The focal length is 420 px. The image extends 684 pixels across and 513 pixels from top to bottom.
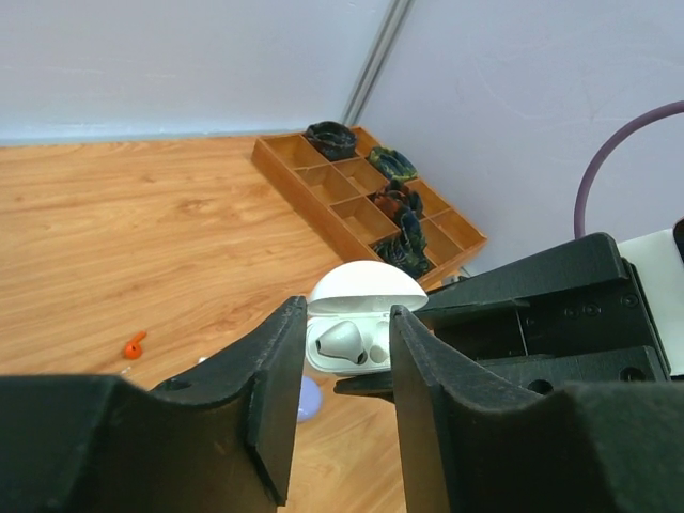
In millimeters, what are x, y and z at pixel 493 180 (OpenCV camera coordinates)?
(257, -143, 741)

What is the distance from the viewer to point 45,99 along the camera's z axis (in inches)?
21.26

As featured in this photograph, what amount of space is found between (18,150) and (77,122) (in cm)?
9.1

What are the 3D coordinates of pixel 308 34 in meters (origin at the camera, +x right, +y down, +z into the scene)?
(-0.070, -0.390, 0.717)

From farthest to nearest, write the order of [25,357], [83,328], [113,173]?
[113,173] → [83,328] → [25,357]

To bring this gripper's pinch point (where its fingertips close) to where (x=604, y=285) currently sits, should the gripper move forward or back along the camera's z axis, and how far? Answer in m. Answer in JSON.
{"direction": "forward", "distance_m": 0.023}

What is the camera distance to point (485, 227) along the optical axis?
0.77 m

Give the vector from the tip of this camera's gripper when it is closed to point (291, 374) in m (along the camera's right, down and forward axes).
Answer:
(-0.015, 0.013, -0.033)

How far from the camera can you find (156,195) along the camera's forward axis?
0.56m

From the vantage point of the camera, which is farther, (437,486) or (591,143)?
(591,143)

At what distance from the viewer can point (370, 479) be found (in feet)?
1.36

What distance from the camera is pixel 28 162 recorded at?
0.52 metres

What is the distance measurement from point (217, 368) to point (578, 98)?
0.70 metres

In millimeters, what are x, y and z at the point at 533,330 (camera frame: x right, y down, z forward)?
(86, 33, 193)

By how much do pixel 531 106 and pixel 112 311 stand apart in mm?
662

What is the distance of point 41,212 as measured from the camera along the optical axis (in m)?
0.47

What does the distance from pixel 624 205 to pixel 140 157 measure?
714mm

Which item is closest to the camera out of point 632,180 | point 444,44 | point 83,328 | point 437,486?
point 437,486

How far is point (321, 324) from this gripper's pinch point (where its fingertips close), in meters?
0.01

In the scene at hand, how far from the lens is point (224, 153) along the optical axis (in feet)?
2.26

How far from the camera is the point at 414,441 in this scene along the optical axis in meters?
0.09

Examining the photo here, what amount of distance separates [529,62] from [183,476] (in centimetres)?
75.6

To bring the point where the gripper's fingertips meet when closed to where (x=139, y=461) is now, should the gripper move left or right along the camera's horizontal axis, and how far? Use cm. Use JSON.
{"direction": "left", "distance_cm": 2.1}

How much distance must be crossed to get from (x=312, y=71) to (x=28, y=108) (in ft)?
1.50

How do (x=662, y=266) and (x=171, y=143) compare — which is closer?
(x=662, y=266)

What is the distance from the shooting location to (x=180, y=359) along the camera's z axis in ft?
1.39

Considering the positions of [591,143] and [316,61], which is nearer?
[591,143]
